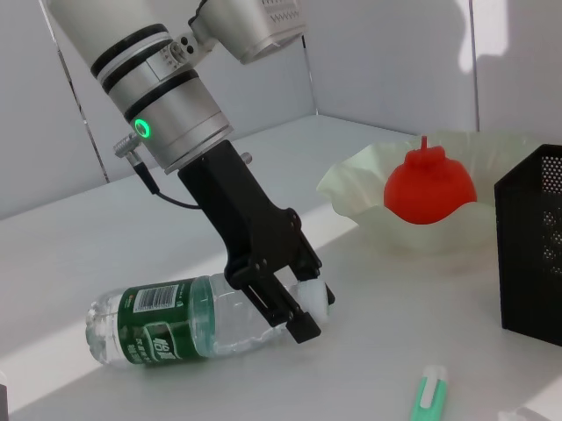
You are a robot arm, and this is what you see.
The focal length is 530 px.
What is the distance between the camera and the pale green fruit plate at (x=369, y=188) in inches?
About 22.6 in.
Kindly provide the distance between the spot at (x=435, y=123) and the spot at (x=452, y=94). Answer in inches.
About 2.3 in.
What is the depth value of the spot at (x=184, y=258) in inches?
About 22.6 in.
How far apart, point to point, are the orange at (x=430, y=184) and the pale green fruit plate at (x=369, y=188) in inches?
About 3.6 in.
